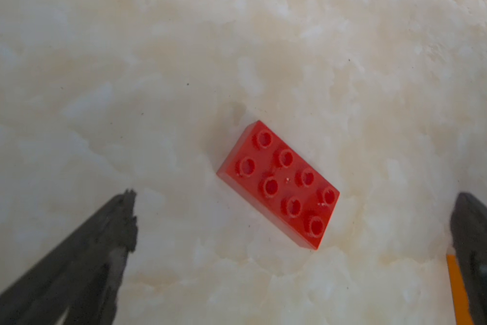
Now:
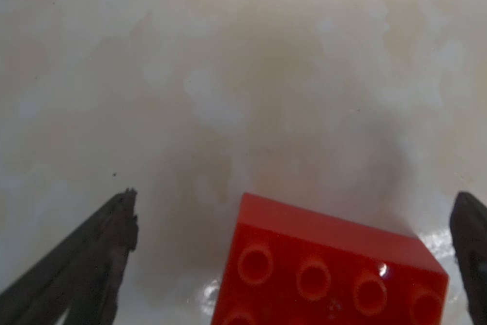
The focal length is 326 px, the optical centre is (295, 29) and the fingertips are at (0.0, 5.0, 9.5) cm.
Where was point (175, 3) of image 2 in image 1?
[246, 24]
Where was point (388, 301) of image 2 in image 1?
[313, 188]
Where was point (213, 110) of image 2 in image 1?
[247, 79]
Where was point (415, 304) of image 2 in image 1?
[324, 193]
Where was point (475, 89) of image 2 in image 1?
[362, 130]
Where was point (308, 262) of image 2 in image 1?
[286, 150]
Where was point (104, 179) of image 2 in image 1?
[181, 84]
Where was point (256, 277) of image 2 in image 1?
[263, 144]
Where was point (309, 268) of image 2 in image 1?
[286, 152]
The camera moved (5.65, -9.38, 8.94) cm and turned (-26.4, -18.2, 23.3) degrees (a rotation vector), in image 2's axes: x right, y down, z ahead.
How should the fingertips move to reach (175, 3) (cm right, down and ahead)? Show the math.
Same point in image 1: (246, 24)
Lens distortion: small
Corrected for the turn = (246, 24) rotated by (26.4, 18.2, -23.3) degrees = (319, -135)
Parallax in x = 319 - 175 = 144 px
Pixels from centre = 319 - 295 = 24 px
Depth = (focal length * move right - pixels from centre * move ahead) / parallax = (326 * 5.65 - 24 * 8.94) / 144 = (1841.9 - 214.56) / 144 = 1627.34 / 144 = 11.3 cm
Right of the camera = (x - centre x) * depth / focal length = (175 - 295) * 11.3 / 326 = -4.2 cm
Down from the camera = (y - centre y) * depth / focal length = (3 - 29) * 11.3 / 326 = -0.9 cm
Offset = (right, down, depth) - fingertips = (-4.2, -0.9, 11.3) - (0.0, 5.0, 9.5) = (-4.2, -5.9, 1.8) cm
Would the fingertips close on that exact spot? no
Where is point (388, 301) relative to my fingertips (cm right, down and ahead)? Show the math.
Same point in image 1: (313, 188)
Lens distortion: small
Corrected for the turn = (313, 188) rotated by (26.4, 18.2, -23.3) degrees = (447, -5)
Parallax in y = -5 - 301 = -306 px
Pixels from centre = -5 - 29 = -34 px
Depth = (focal length * move down - pixels from centre * move ahead) / parallax = (326 * (-9.38) - (-34) * 8.94) / (-306) = (-3057.88 - (-303.96)) / (-306) = -2753.92 / (-306) = 9.0 cm
Right of the camera: about 2.6 cm
Down from the camera: about 7.1 cm
Offset = (right, down, depth) - fingertips = (2.6, 7.1, 9.0) - (0.0, 5.0, 9.5) = (2.6, 2.1, -0.5) cm
Would the fingertips close on that exact spot? maybe
